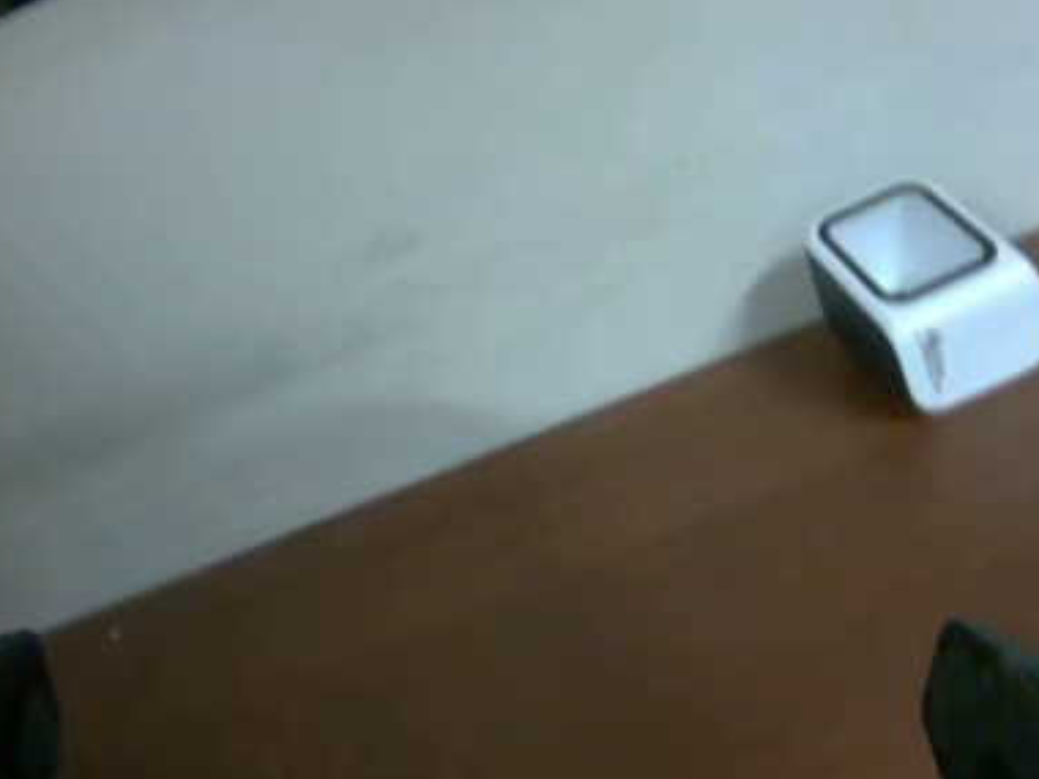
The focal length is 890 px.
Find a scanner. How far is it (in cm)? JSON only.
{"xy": [933, 302], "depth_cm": 49.1}
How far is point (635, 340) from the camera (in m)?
0.634
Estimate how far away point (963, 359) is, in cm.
49.4
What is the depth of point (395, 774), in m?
0.443
